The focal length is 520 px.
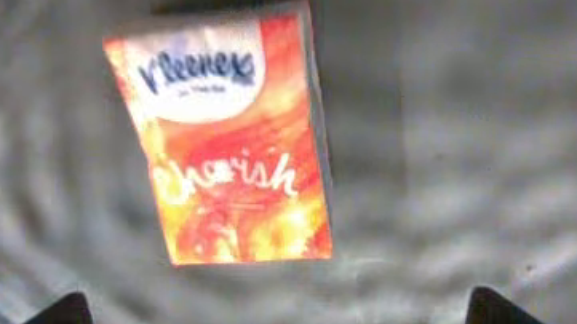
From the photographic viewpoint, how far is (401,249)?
0.604ft

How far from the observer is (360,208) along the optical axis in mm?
177

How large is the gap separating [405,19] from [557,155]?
0.07 m

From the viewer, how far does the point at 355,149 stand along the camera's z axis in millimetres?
169

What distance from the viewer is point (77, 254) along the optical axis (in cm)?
19.4

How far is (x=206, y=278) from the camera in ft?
0.64

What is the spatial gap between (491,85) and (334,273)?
85mm

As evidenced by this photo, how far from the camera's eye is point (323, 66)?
6.06 inches

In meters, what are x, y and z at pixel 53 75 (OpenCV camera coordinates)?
(-0.074, -0.027, 0.162)

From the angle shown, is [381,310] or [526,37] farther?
[381,310]

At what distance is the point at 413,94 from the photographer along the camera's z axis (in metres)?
0.16

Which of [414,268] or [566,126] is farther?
[414,268]

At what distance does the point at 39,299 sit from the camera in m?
0.20

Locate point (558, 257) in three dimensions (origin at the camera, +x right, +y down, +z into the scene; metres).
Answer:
(0.093, 0.033, 0.182)

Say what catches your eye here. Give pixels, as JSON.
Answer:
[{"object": "orange Kleenex tissue pack", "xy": [226, 134]}]

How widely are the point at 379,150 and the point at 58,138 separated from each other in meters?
0.11

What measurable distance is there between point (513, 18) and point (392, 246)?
8.5 centimetres

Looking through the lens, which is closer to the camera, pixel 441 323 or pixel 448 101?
pixel 448 101
